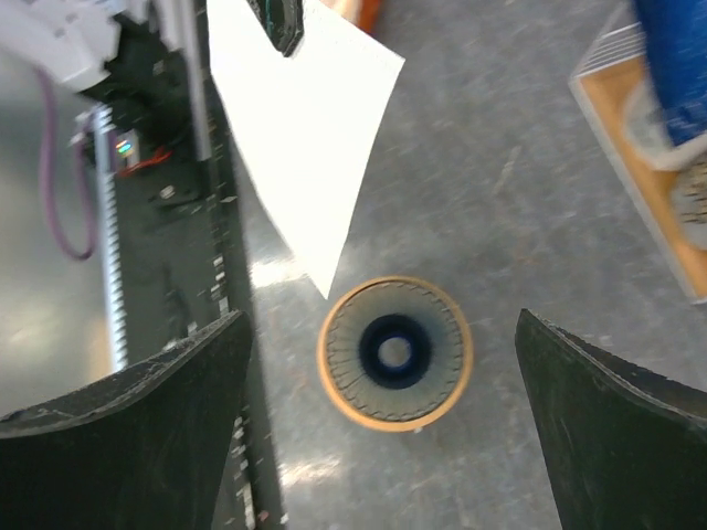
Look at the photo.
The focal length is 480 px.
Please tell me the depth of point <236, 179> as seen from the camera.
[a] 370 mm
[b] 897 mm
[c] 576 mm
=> [c]
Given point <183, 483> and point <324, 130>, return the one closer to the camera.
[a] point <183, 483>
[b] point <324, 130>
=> [a]
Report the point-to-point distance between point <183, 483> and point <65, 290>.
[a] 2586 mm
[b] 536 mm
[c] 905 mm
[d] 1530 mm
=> [b]
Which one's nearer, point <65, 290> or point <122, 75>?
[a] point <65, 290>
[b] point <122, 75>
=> [b]
